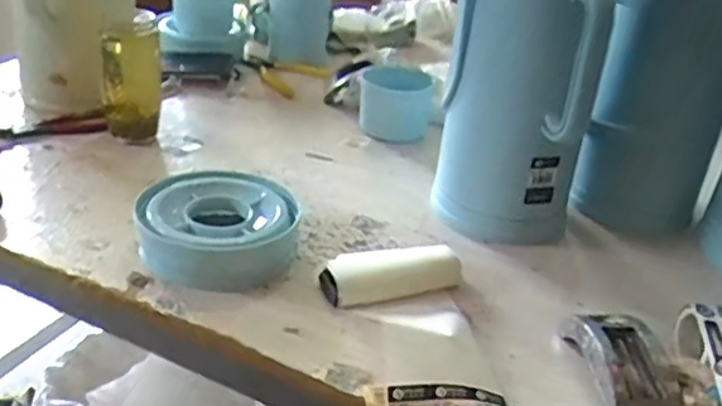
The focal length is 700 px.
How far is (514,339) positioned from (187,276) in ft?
0.98

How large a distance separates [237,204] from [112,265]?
0.13 metres

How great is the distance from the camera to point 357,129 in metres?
1.00

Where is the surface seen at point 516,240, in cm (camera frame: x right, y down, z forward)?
(16.8, 4.0, 75.9)

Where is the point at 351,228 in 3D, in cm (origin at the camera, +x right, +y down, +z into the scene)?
(-1.0, 2.8, 75.9)

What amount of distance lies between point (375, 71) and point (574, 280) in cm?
48.6

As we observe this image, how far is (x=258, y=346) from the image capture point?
1.913ft

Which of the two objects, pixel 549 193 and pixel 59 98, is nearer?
pixel 549 193

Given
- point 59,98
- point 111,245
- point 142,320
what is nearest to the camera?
point 142,320

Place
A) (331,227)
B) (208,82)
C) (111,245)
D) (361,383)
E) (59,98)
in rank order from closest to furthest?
(361,383), (111,245), (331,227), (59,98), (208,82)

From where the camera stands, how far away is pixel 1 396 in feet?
4.12

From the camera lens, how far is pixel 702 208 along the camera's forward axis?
0.83 metres

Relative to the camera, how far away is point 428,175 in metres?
0.86

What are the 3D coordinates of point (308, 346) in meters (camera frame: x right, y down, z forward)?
(-0.044, 0.120, 0.589)

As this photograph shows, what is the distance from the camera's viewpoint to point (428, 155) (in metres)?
1.00

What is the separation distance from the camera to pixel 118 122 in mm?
875

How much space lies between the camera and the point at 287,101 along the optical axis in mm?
1065

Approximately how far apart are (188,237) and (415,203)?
10.54 inches

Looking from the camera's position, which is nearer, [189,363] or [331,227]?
[189,363]

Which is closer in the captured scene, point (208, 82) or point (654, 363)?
point (654, 363)

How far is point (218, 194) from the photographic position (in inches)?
27.64

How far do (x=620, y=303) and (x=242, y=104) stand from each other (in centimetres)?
62.0

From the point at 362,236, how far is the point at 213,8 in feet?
1.93
